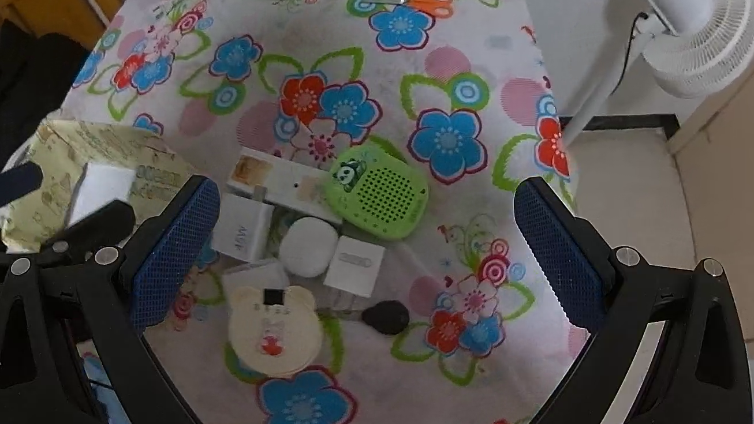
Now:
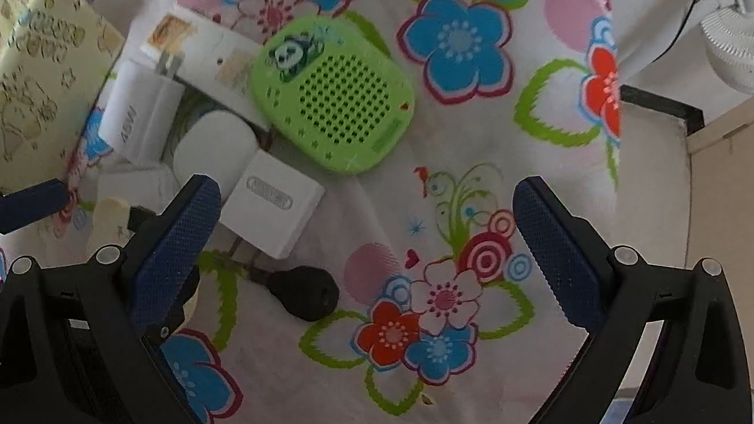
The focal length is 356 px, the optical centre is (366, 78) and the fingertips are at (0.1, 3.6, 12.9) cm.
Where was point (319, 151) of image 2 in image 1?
[378, 229]
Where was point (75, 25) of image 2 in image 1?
[174, 172]
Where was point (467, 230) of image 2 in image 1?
[478, 256]
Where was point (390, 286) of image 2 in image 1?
[439, 300]
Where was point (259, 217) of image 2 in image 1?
[352, 276]
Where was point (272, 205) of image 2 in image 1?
[358, 266]
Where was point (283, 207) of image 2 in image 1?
[366, 266]
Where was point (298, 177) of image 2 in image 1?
[371, 247]
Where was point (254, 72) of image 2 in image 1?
[327, 190]
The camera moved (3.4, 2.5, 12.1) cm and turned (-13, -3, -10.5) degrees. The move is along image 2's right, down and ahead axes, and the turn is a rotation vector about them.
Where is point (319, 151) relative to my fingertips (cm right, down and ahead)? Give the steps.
In image 1: (378, 229)
Lens distortion: small
Corrected for the turn = (378, 229) rotated by (13, 3, 10.5) degrees = (376, 143)
Disparity in x = 376 - 319 = 57 px
Pixels from centre = 376 - 366 = 10 px
Depth = (focal length * move right - pixels from centre * move ahead) / disparity = (356 * 3.4 - 10 * 12.1) / 57 = (1210.4 - 121) / 57 = 1089.4 / 57 = 19.1 cm
Right of the camera = (x - centre x) * depth / focal length = (319 - 366) * 19.1 / 356 = -2.5 cm
Down from the camera = (y - centre y) * depth / focal length = (151 - 78) * 19.1 / 356 = 3.9 cm
Offset = (right, down, depth) - fingertips = (-2.5, 3.9, 19.1) - (0.1, 3.6, 12.9) = (-2.6, 0.3, 6.2) cm
Is that point where the fingertips would close? no
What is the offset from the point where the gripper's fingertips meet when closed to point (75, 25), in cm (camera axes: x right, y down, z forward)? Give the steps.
In image 1: (174, 172)
Lens distortion: too large to triangulate
Depth ≈ 18.6 cm
Right of the camera ≈ -20.4 cm
Down from the camera ≈ -3.7 cm
Offset = (right, down, depth) - fingertips = (-20.4, -3.7, 18.6) - (0.1, 3.6, 12.9) = (-20.5, -7.3, 5.7) cm
Is that point where the fingertips would close? no
